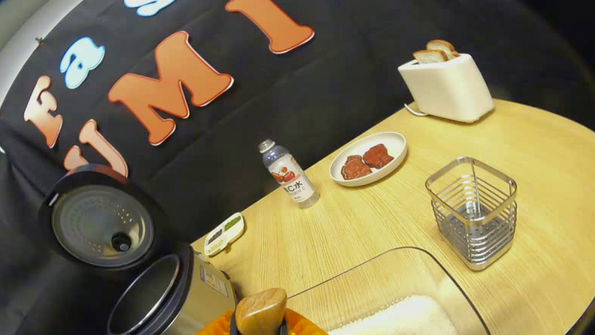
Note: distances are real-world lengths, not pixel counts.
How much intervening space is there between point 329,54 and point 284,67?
155 mm

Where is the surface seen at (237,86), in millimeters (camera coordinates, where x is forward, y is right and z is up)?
(712, -174, 293)

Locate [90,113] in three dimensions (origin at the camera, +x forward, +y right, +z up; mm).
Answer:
(616, -709, 258)

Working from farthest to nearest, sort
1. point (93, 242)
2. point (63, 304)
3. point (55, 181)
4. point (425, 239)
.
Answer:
point (55, 181)
point (63, 304)
point (93, 242)
point (425, 239)

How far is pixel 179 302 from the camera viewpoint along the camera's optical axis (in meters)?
0.220

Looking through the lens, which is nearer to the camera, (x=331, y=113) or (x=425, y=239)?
(x=425, y=239)

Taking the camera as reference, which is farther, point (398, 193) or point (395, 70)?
point (395, 70)

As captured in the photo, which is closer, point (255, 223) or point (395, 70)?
point (255, 223)

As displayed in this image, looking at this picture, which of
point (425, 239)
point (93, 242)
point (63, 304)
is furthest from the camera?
point (63, 304)

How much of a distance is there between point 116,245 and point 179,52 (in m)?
0.657

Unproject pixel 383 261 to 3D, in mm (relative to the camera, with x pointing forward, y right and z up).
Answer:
(300, 125, -140)

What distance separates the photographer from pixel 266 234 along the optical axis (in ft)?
1.886

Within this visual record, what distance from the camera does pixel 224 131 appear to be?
29.70 inches

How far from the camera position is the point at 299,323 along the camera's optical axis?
102 mm

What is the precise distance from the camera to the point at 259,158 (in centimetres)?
80.7

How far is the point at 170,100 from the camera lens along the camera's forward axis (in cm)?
67.9

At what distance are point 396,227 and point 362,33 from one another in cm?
70.5

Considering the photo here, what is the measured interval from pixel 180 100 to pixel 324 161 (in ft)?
1.679

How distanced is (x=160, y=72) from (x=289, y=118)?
17.90 inches

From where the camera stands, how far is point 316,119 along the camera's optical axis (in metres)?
0.785

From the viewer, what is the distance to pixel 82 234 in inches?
12.25

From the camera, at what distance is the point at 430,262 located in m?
0.249

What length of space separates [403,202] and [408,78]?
0.373 meters
